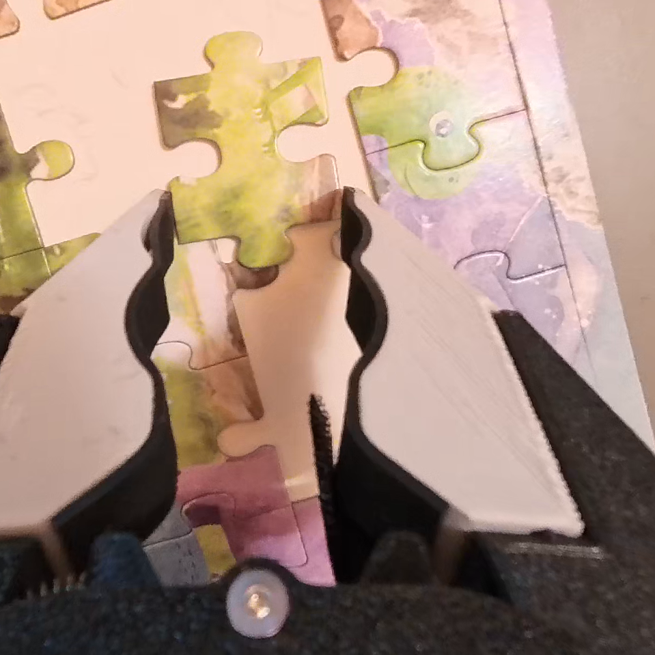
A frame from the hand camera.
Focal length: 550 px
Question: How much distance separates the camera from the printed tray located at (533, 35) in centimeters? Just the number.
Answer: 15.1

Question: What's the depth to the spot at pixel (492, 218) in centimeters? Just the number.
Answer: 16.0

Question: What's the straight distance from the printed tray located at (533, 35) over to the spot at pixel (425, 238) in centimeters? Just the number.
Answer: 6.4

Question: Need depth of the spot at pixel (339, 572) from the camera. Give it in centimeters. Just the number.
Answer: 17.4

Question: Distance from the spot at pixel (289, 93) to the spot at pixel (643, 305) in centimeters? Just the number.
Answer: 11.9

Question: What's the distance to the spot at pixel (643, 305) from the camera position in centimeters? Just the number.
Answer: 17.2

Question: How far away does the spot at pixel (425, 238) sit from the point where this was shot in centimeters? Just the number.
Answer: 15.9

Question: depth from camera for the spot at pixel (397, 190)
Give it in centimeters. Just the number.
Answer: 15.5

